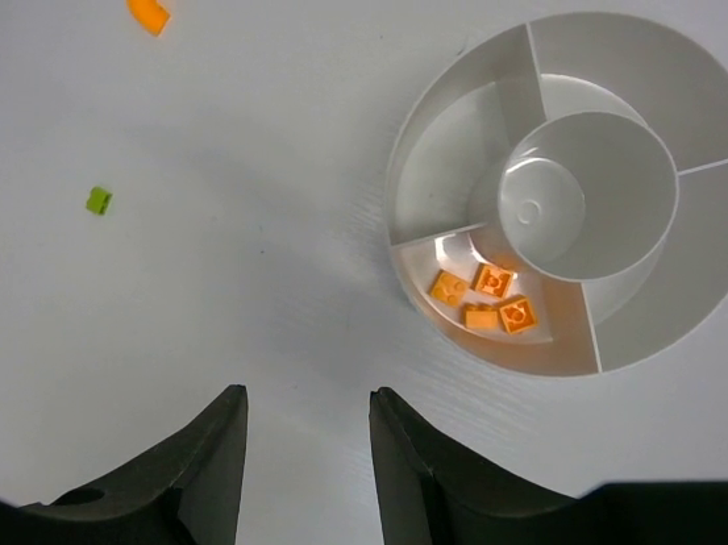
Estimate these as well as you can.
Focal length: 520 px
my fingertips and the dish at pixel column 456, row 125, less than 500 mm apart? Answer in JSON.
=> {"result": true}
